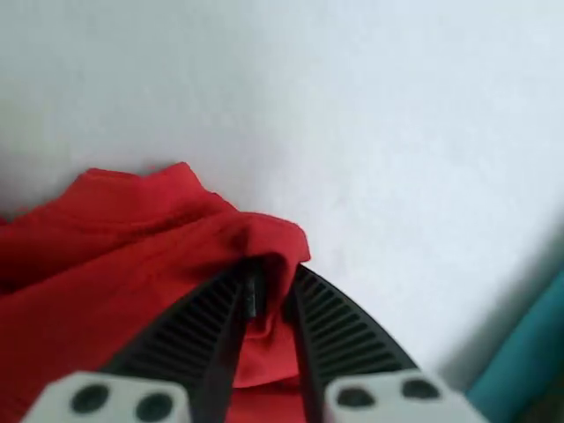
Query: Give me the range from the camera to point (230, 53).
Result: approximately 13.3 cm
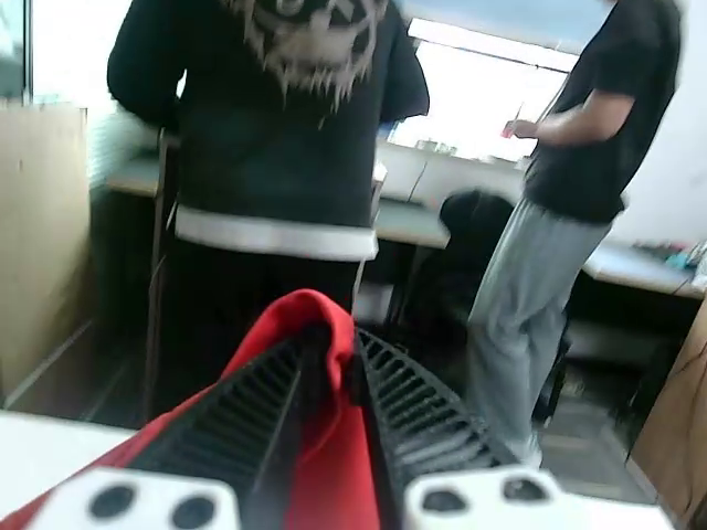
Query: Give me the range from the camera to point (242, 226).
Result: approximately 92.1 cm
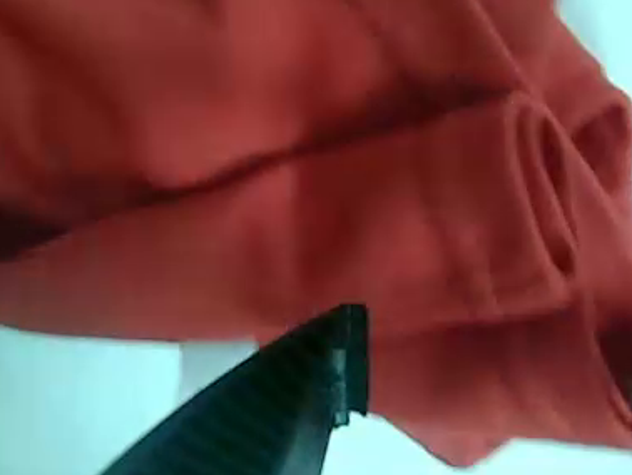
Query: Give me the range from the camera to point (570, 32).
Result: approximately 14.9 cm
